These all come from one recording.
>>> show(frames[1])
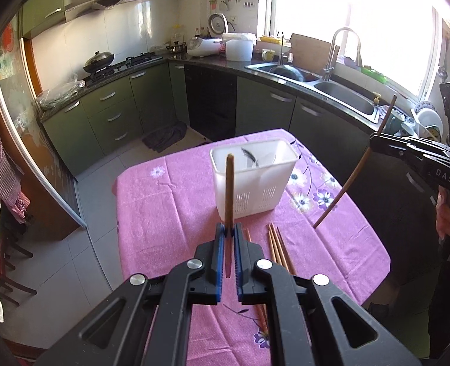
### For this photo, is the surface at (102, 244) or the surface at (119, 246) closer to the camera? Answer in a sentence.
Between the surface at (102, 244) and the surface at (119, 246), the lens is nearest to the surface at (119, 246).

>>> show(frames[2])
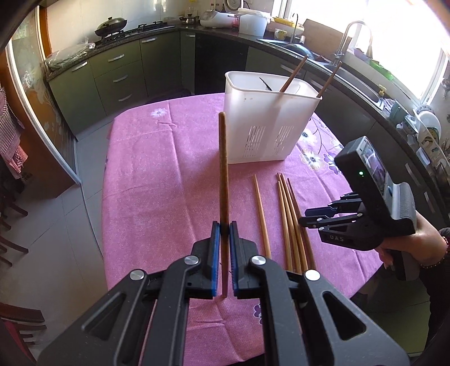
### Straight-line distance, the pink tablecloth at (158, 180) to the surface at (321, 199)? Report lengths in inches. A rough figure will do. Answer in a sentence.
Between the pink tablecloth at (158, 180) and the surface at (321, 199), the distance is 12 inches.

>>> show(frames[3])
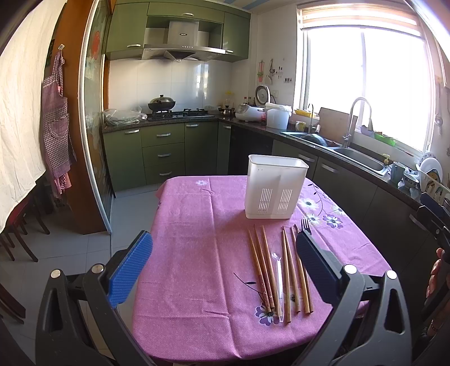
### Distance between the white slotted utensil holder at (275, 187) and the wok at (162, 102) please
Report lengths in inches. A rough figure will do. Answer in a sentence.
The real-world distance between the white slotted utensil holder at (275, 187) and the wok at (162, 102) is approximately 67 inches.

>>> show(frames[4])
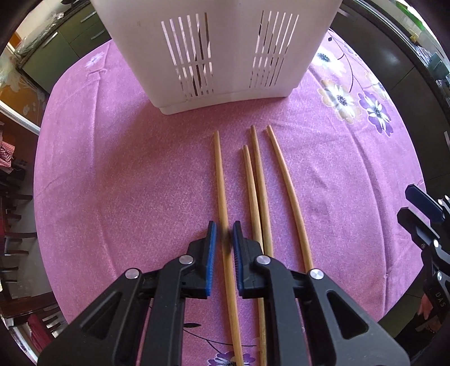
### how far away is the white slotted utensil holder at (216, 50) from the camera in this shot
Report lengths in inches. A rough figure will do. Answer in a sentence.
The white slotted utensil holder at (216, 50) has a depth from the camera of 3 inches.

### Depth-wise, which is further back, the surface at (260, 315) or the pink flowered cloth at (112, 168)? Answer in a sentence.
Of the two, the surface at (260, 315) and the pink flowered cloth at (112, 168), the farther is the pink flowered cloth at (112, 168).

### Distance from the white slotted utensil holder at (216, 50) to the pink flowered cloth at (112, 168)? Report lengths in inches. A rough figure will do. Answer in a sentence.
The direct distance between the pink flowered cloth at (112, 168) and the white slotted utensil holder at (216, 50) works out to 5 inches.

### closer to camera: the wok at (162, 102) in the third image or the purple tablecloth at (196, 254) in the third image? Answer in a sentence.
In the depth comparison of the wok at (162, 102) in the third image and the purple tablecloth at (196, 254) in the third image, the closer one is the purple tablecloth.

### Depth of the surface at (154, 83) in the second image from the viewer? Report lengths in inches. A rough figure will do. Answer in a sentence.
The surface at (154, 83) in the second image sits 56 inches from the camera.

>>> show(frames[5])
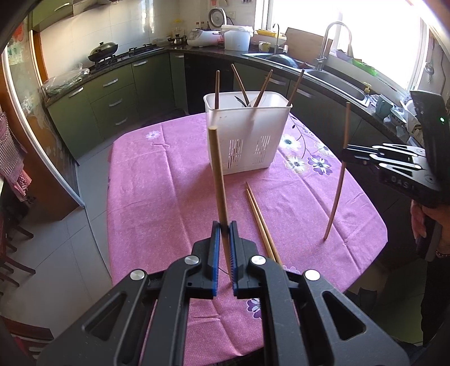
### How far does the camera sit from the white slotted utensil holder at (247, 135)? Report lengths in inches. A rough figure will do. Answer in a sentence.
The white slotted utensil holder at (247, 135) appears at a camera distance of 11 inches.

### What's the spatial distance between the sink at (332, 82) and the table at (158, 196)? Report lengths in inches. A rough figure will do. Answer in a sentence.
The sink at (332, 82) and the table at (158, 196) are 48 inches apart.

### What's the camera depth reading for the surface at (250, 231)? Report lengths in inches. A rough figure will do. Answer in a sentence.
From the viewpoint of this photo, the surface at (250, 231) is 11 inches away.

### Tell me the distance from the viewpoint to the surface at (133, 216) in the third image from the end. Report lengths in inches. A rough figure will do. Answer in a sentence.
The distance from the camera to the surface at (133, 216) in the third image from the end is 58 inches.

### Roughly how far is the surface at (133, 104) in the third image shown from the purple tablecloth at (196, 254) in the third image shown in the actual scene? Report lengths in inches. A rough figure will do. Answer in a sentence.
A straight line from the surface at (133, 104) in the third image shown to the purple tablecloth at (196, 254) in the third image shown would be 84 inches long.

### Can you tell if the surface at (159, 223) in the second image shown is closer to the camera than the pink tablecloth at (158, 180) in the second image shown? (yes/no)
yes

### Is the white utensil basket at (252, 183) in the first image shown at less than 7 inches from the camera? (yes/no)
no

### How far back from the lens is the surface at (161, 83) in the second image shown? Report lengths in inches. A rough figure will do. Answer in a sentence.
Relative to the camera, the surface at (161, 83) in the second image shown sits at a depth of 59 inches.

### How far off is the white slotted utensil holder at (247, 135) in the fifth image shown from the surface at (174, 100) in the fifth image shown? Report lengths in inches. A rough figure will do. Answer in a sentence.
Measured point to point, the surface at (174, 100) in the fifth image shown and the white slotted utensil holder at (247, 135) in the fifth image shown are 71 inches apart.

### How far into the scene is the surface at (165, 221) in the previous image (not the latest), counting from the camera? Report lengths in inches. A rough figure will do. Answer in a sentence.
The range from the camera to the surface at (165, 221) in the previous image (not the latest) is 5 inches.

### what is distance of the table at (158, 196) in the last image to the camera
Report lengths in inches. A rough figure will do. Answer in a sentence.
The z-distance from the camera to the table at (158, 196) in the last image is 13 inches.

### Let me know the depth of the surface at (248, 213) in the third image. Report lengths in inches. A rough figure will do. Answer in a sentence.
The surface at (248, 213) in the third image has a depth from the camera of 17 inches.

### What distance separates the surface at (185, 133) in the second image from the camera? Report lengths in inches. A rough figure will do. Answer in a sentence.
In camera coordinates, the surface at (185, 133) in the second image has a depth of 14 inches.

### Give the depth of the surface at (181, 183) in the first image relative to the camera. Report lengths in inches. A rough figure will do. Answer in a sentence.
Along the camera's viewing axis, the surface at (181, 183) in the first image is 18 inches out.

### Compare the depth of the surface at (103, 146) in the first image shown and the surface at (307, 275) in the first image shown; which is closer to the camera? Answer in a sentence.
Of the surface at (103, 146) in the first image shown and the surface at (307, 275) in the first image shown, the one in front from the camera's view is the surface at (307, 275) in the first image shown.

